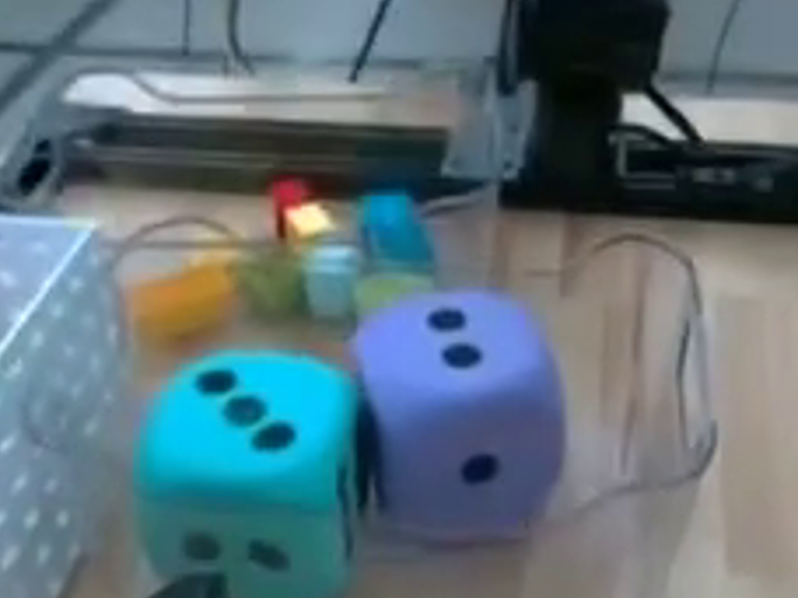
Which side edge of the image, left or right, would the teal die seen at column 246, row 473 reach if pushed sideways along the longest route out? right
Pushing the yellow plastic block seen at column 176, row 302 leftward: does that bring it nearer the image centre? no
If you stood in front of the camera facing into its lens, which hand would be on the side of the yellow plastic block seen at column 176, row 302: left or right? right
